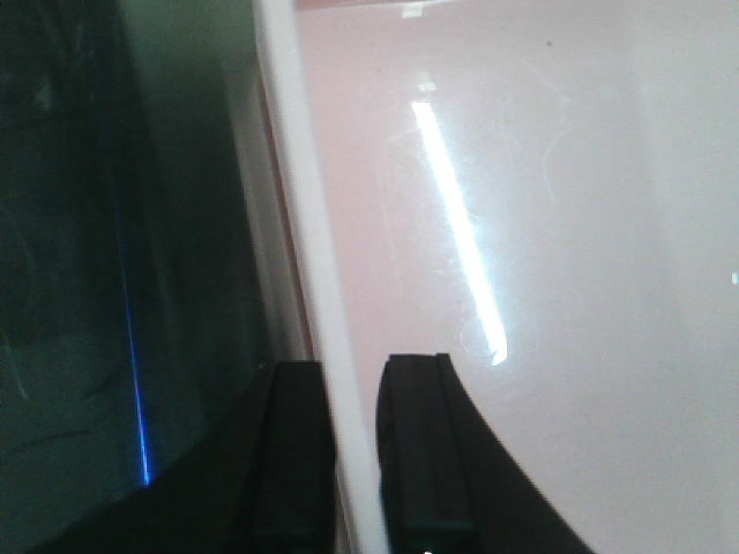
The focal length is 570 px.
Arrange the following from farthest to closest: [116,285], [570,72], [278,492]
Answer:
1. [570,72]
2. [116,285]
3. [278,492]

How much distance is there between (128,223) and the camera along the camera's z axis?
18.7 cm

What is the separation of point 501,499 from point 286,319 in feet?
0.435

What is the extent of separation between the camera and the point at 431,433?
84 millimetres

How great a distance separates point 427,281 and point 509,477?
4.67 inches

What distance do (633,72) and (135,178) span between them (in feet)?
0.597

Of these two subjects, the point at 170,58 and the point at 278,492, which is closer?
the point at 278,492

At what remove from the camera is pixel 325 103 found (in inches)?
7.60

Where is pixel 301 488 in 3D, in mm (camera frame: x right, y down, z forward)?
(-7, 32, 78)

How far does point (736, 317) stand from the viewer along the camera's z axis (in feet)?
0.684

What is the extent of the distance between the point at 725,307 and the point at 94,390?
0.722 ft

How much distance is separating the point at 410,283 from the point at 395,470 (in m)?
0.115

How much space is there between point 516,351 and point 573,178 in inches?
2.57

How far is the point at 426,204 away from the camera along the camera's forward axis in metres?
0.194

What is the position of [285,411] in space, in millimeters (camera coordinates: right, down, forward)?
(-11, 26, 92)

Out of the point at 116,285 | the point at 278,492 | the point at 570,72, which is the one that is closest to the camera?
the point at 278,492

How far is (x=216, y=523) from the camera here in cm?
6.4

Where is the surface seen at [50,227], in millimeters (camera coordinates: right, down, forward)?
(-97, -7, 182)

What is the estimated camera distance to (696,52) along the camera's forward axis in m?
0.219

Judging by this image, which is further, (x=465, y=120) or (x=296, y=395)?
(x=465, y=120)

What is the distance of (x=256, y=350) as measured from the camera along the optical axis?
0.636ft

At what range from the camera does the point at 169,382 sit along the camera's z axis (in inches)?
7.38

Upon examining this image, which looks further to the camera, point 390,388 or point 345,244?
point 345,244
